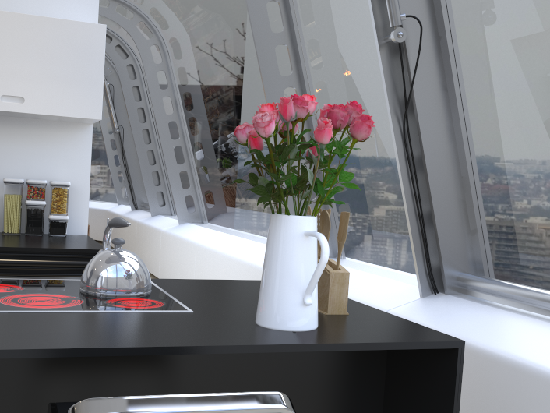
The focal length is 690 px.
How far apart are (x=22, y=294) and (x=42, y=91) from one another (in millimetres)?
1960

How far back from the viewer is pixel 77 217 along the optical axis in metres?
4.06

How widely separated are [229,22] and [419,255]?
3251 mm

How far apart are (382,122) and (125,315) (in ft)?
8.66

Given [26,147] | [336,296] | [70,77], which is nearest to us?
[336,296]

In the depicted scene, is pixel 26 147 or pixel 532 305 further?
pixel 26 147

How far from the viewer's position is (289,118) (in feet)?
5.51

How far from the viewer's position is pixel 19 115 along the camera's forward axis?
3786 millimetres

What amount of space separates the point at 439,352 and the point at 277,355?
433 millimetres

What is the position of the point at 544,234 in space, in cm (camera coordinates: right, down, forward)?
(117, 12, 306)

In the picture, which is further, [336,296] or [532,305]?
[532,305]

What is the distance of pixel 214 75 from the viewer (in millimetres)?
6630

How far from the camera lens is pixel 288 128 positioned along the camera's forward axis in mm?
1698

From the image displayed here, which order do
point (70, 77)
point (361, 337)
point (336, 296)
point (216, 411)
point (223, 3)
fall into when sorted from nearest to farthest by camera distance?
point (216, 411)
point (361, 337)
point (336, 296)
point (70, 77)
point (223, 3)

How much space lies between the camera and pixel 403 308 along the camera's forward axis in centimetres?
342

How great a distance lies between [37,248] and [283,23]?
8.07 feet

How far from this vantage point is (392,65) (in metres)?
3.37

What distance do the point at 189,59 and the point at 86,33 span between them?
3611 mm

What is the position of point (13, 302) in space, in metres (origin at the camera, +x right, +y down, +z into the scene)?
(-0.70, 0.26, 1.81)

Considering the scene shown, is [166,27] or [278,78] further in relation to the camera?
[166,27]

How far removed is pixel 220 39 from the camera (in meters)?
6.24

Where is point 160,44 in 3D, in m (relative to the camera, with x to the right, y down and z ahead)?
(-1.32, -1.87, 7.97)

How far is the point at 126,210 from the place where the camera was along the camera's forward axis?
11.4 m
